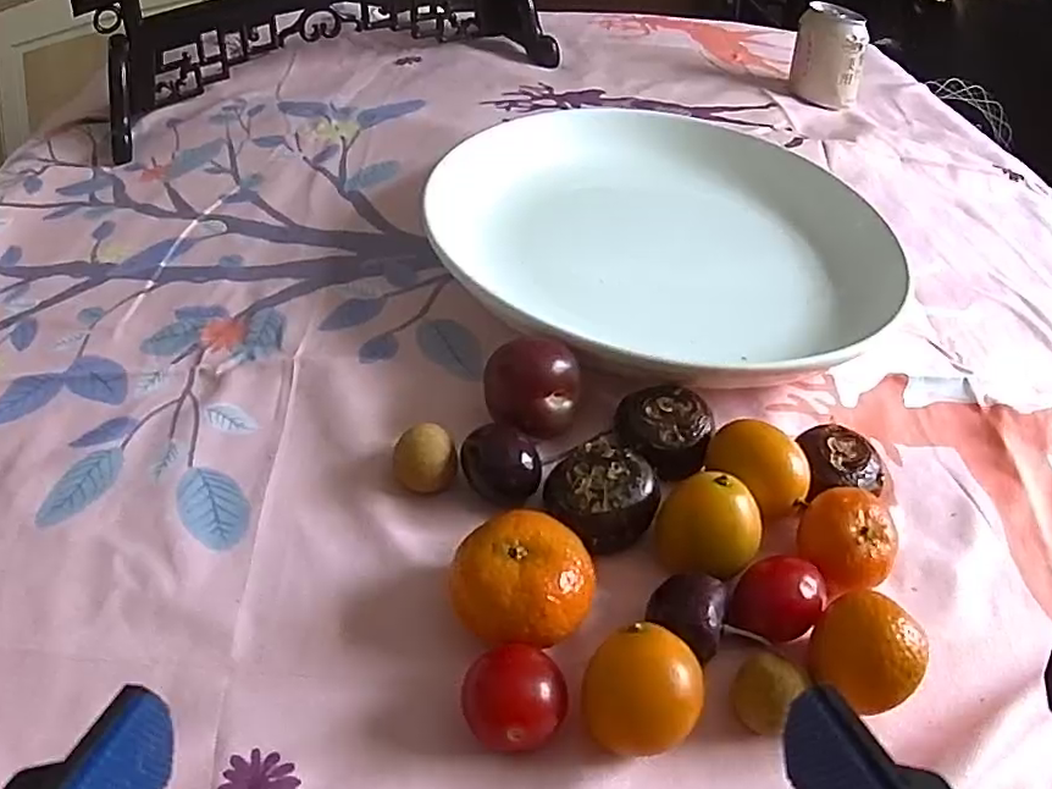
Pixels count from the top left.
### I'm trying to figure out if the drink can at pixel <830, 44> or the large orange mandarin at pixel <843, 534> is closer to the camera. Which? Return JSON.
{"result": "large orange mandarin"}

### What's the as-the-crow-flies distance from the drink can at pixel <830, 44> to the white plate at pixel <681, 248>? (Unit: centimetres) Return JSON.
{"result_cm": 33.9}

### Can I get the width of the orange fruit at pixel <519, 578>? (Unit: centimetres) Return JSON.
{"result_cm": 4.4}

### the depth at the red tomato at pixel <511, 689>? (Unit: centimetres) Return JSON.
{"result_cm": 20.3}

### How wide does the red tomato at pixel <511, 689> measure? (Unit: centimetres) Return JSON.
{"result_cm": 3.0}

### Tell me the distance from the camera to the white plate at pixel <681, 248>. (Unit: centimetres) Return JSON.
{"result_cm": 37.7}

